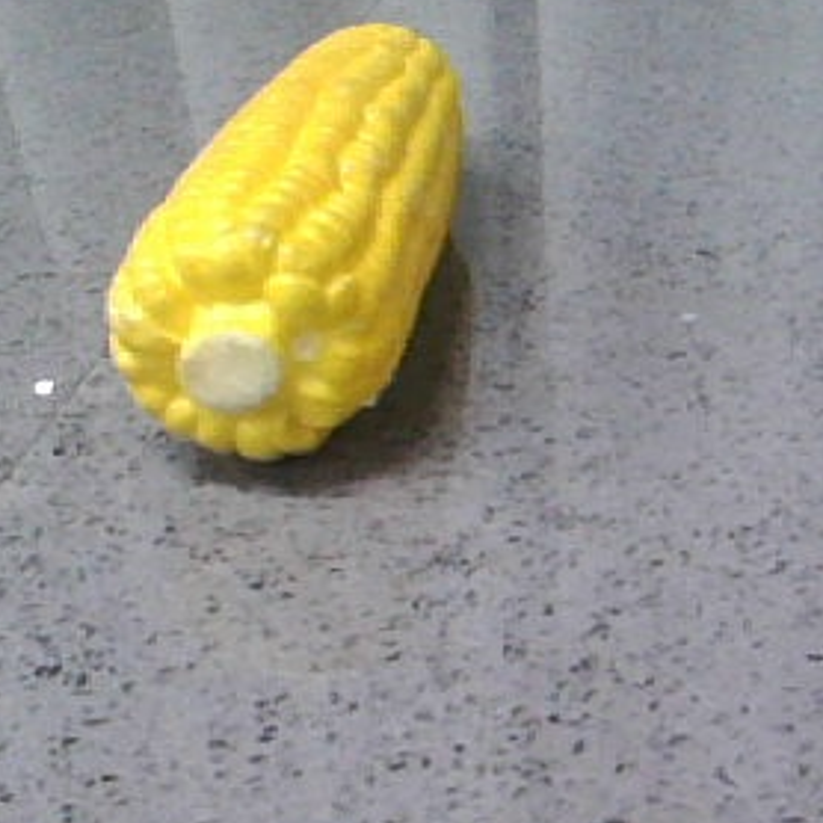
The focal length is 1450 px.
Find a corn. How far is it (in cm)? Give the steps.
Position in the image: (267, 288)
Opposite edges: (181, 176), (420, 295)
Size in pixels = √((420 - 181)² + (295 - 176)²) = 267 px
Actual size ≈ 4.7 cm
Distance from the camera = focal length × actual size / size in pixels = 1450 × 4.7 / 267 = 25.5 cm
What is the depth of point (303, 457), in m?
0.265
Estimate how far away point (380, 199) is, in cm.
26.2
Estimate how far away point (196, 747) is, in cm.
20.2
